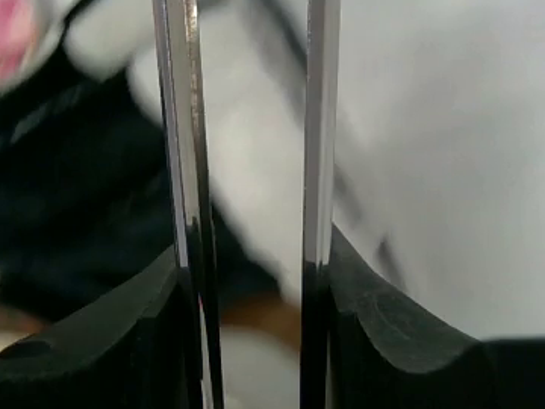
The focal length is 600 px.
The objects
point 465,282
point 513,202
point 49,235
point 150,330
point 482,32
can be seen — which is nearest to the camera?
point 150,330

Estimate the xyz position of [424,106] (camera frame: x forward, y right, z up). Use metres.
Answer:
(0.222, 0.057, 0.037)

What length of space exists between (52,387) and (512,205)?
21.1cm

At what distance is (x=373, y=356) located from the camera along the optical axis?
2.69 inches

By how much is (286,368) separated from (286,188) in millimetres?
82

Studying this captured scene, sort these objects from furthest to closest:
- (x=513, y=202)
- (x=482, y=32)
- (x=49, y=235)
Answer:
(x=49, y=235)
(x=513, y=202)
(x=482, y=32)

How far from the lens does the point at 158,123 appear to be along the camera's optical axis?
24.3 centimetres

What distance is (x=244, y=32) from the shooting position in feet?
0.721

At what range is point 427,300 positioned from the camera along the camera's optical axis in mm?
258

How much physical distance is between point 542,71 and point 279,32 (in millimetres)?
95

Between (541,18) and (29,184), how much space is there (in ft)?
0.757

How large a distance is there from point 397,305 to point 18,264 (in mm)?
249

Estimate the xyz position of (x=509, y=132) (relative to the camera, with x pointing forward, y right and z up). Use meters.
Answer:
(0.216, 0.087, 0.026)

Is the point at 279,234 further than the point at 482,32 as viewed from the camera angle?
Yes

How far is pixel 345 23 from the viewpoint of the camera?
0.217 meters

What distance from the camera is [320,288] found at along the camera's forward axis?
105mm

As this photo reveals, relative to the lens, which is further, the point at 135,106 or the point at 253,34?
the point at 135,106

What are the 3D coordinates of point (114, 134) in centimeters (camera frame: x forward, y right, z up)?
(25.5, -6.7, 3.0)

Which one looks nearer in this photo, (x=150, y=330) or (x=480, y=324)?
(x=150, y=330)

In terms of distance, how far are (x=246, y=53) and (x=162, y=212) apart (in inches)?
3.21

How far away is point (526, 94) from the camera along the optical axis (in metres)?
0.209

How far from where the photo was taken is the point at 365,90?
22.6 centimetres

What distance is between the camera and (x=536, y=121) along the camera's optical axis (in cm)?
21.2
